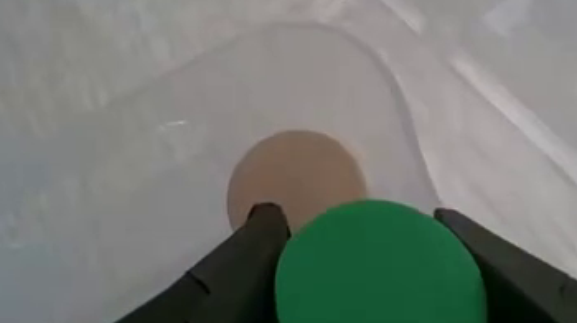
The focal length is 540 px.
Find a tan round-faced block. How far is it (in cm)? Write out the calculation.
Position in the image: (297, 172)
Edge pixels: (228, 209), (348, 152)
Size in pixels = √((348 − 228)² + (209 − 152)²) = 133 px
Real size ≈ 4.3 cm
Distance = focal length × real size ÷ size in pixels = 540 × 4.3 ÷ 133 = 17.5 cm
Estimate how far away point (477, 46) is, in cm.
17.8
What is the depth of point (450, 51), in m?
0.179
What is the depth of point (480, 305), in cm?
7.5
